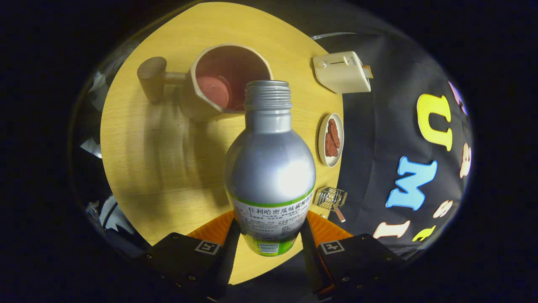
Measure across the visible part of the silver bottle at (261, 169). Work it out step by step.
Physical size: about 6.0 cm
Endpoints: (224, 182), (311, 153)
Size in pixels = sqrt((311 - 224)^2 + (182 - 153)^2) = 92 px
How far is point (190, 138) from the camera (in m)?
0.213
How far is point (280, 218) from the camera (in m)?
0.084
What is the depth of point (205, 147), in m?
0.234
